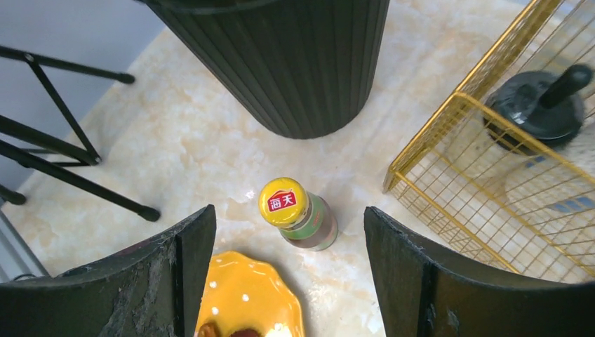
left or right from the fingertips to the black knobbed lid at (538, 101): right
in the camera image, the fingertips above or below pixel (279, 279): above
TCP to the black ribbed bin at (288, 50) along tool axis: 126 millimeters
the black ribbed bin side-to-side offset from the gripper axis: left by 3 millimeters
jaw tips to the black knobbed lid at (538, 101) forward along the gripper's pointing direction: 100 millimeters
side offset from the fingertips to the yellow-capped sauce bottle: right by 2 millimeters
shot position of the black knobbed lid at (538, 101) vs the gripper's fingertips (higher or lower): higher
